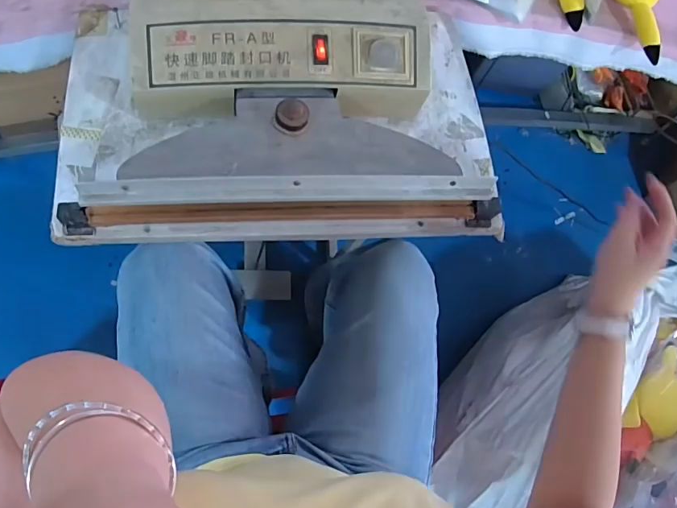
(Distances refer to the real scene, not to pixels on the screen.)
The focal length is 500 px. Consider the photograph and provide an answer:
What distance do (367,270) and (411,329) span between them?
0.365 ft

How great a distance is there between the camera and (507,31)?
0.663 m

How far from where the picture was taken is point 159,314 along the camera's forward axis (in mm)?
568

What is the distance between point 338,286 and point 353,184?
0.308 m

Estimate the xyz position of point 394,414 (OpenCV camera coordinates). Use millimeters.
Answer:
(75, 191, 578)

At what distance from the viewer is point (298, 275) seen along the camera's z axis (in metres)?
1.128

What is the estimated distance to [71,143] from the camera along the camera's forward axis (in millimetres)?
464

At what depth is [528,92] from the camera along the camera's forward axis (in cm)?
143.8

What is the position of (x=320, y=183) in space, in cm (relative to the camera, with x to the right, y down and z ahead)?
(-1.5, -6.2, 43.4)

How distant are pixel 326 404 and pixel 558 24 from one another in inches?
25.41

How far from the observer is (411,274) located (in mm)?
668

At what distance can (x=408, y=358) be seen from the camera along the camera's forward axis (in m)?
0.615

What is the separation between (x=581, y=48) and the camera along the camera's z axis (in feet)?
2.252

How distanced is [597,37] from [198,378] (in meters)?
0.768

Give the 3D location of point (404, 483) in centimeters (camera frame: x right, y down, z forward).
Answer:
(5.3, 15.5, 31.4)

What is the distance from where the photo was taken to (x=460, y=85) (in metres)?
0.577
